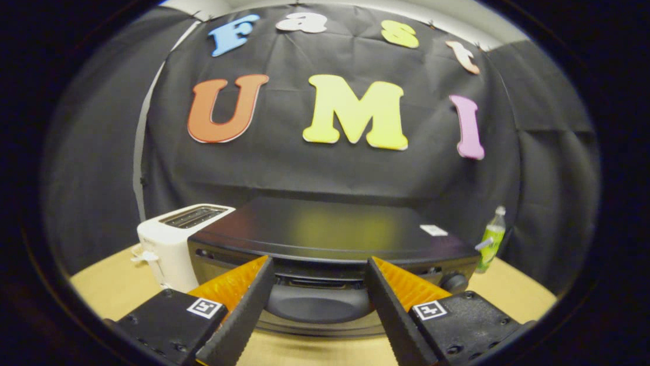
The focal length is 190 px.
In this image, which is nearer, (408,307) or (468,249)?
(408,307)

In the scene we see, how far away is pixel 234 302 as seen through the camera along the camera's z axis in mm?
73

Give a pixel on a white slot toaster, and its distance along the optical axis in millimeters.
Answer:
(177, 241), 171 millimeters

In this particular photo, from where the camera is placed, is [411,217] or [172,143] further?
[172,143]

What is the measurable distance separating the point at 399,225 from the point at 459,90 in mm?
798

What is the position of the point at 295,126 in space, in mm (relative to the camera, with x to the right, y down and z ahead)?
(-90, -205, 563)

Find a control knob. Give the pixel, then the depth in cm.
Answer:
(454,281), 13.8 cm

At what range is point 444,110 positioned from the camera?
1.890 ft

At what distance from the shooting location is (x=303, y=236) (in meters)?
0.20

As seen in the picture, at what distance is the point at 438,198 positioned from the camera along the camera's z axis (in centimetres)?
57.6

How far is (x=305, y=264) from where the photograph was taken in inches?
5.87

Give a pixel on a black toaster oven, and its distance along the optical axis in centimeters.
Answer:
(329, 229), 22.9 centimeters

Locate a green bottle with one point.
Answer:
(491, 238)

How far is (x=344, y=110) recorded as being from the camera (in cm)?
57.4

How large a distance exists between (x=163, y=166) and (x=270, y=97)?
20.22 inches

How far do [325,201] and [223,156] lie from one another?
369 millimetres

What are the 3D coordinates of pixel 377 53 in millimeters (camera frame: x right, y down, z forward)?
(217, -618, 573)

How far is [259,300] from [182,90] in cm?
88.0

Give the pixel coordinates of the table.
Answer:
(318, 356)

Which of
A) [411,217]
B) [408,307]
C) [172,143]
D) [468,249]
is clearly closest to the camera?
[408,307]

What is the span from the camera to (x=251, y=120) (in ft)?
1.80

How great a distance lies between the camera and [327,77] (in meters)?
0.57
